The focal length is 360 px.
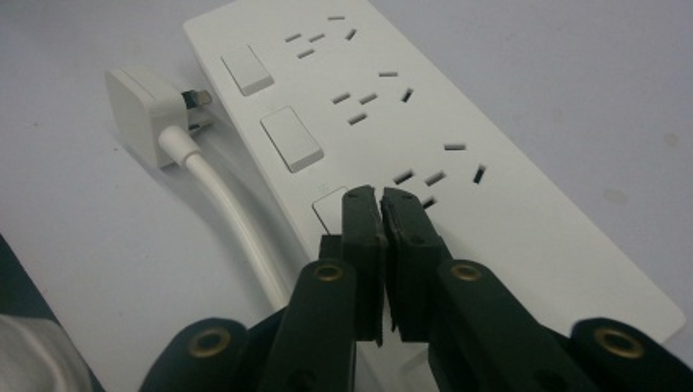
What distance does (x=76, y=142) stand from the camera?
170mm

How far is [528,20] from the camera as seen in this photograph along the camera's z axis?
0.642 ft

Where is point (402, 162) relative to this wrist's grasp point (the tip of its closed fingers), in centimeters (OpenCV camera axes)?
(1.2, -1.8, 1.5)

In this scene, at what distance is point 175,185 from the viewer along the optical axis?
156mm

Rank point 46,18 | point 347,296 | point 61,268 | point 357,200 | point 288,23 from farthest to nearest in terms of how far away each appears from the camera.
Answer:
point 46,18 → point 288,23 → point 61,268 → point 357,200 → point 347,296

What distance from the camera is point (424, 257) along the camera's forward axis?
2.86 inches

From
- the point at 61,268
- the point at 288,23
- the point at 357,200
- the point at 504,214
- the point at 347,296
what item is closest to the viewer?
the point at 347,296

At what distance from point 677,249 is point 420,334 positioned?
0.12m

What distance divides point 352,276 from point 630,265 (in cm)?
9.5

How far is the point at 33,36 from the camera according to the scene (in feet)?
0.68

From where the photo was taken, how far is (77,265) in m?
0.14

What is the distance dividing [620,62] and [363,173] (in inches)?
6.07

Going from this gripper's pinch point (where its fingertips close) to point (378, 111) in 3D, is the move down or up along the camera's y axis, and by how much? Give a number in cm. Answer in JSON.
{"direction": "up", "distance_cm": 3.9}

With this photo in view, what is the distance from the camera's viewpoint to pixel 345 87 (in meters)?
0.14

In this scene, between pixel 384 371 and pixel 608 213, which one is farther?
pixel 608 213

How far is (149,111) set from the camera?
0.13 m

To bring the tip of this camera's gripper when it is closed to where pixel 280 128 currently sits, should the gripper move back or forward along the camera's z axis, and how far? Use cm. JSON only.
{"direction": "forward", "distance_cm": 2.4}

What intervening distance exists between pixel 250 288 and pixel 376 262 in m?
0.07

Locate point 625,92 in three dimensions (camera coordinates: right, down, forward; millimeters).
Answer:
(134, -50, 169)

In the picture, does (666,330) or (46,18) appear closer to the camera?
(666,330)

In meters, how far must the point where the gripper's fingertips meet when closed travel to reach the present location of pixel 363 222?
0.03

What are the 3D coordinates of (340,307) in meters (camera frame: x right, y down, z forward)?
(-0.001, 0.019, 0.061)

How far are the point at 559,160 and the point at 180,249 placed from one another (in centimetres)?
16.4

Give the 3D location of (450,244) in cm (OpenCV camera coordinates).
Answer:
(3.3, 1.6, 11.3)

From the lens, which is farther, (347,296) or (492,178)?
(492,178)

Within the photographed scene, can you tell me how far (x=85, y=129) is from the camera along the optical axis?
173mm

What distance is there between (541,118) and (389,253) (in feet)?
0.42
